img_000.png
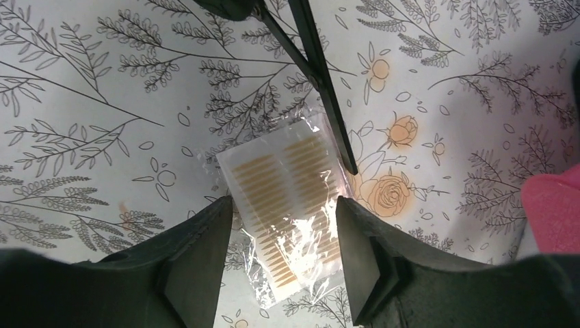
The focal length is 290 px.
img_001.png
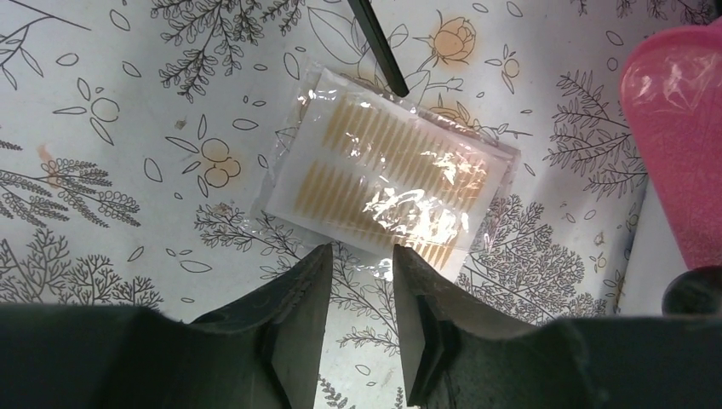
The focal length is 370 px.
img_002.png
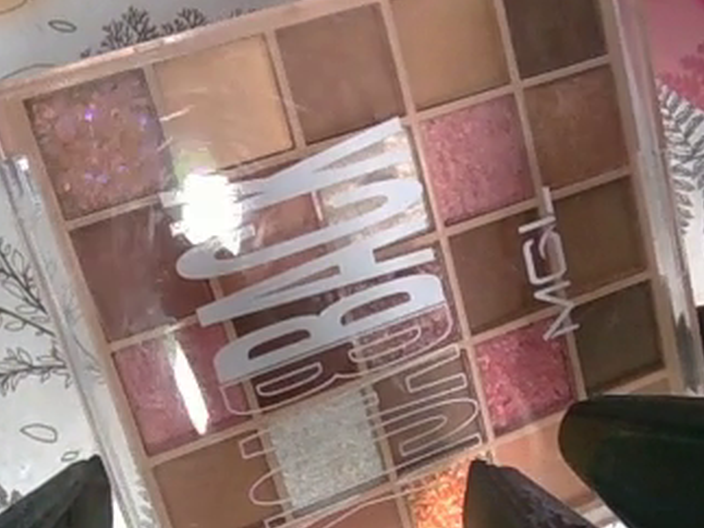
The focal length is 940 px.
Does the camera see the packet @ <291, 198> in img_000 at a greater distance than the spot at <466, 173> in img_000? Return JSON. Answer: {"answer": false}
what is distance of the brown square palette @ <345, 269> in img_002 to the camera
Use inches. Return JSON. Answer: {"answer_in": 6.0}
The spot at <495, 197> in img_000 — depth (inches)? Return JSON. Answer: {"answer_in": 8.0}
